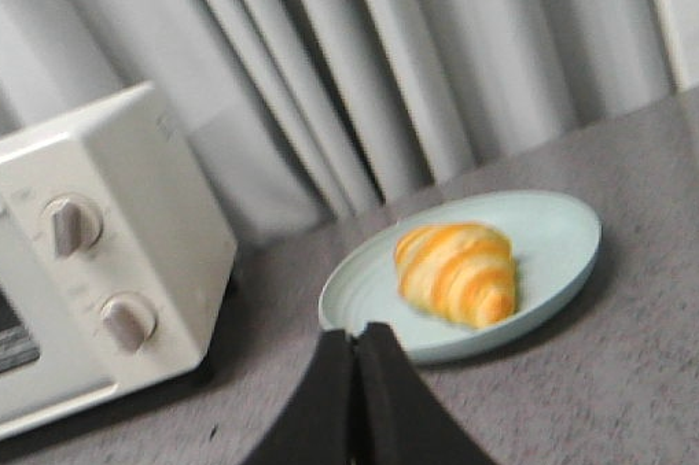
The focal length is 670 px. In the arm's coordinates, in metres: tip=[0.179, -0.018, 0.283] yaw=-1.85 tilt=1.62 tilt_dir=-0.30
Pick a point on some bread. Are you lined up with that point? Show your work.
Bread: pixel (457, 273)
Where the gripper would land if it went straight down: below the image
Error right in the image ≈ 0.017 m
Error up in the image ≈ 0.289 m
Image right, in the arm's axes = (cos(yaw), sin(yaw)) = (cos(-1.85), sin(-1.85)) = (-0.276, -0.961)
Image up, in the arm's axes = (-sin(yaw), cos(yaw)) = (0.961, -0.276)
Move = error right × image right + error up × image up = 0.017 × (-0.276, -0.961) + 0.289 × (0.961, -0.276) = (0.273, -0.096) m
Goal = tip + move = (0.179, -0.018) + (0.273, -0.096) = (0.452, -0.114) m
Distance to move = √(0.273² + (-0.096)²) = 0.289 m
Lined up (within 0.02 m)? 0.289 ≥ 0.02, so no
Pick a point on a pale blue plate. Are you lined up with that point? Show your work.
Pale blue plate: pixel (559, 239)
Where the gripper would land if it went straight down: below the image
Error right in the image ≈ 0.092 m
Error up in the image ≈ 0.344 m
Image right, in the arm's axes = (cos(yaw), sin(yaw)) = (cos(-1.85), sin(-1.85)) = (-0.276, -0.961)
Image up, in the arm's axes = (-sin(yaw), cos(yaw)) = (0.961, -0.276)
Move = error right × image right + error up × image up = 0.092 × (-0.276, -0.961) + 0.344 × (0.961, -0.276) = (0.305, -0.183) m
Goal = tip + move = (0.179, -0.018) + (0.305, -0.183) = (0.484, -0.201) m
Distance to move = √(0.305² + (-0.183)²) = 0.356 m
Lined up (within 0.02 m)? 0.356 ≥ 0.02, so no
